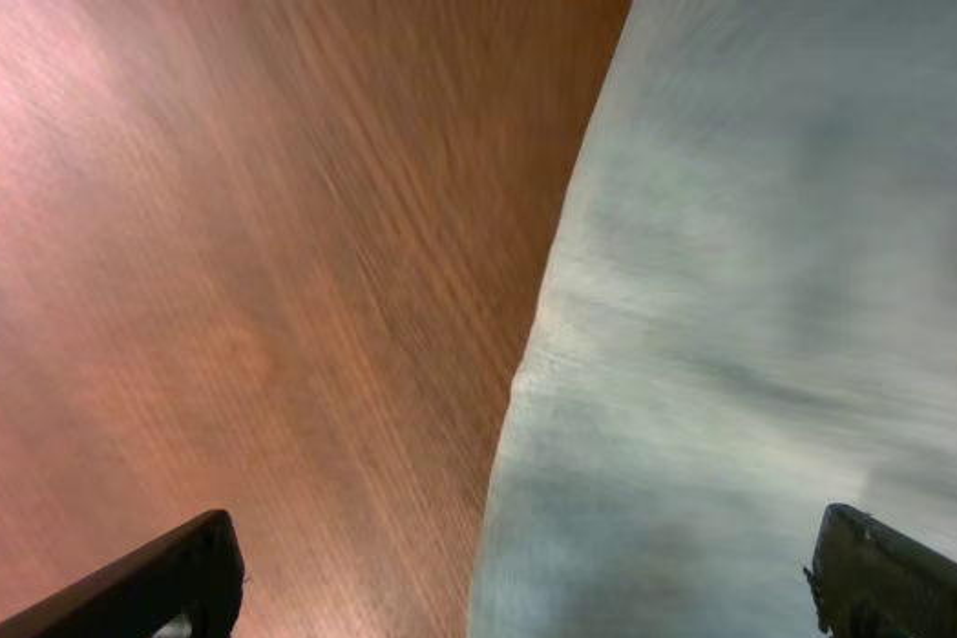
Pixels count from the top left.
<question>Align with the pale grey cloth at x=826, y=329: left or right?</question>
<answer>right</answer>
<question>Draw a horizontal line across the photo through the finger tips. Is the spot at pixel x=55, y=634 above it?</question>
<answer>no</answer>
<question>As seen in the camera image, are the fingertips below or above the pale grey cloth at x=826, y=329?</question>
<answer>below</answer>
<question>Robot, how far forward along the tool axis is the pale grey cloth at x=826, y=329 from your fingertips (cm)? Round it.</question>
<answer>4</answer>
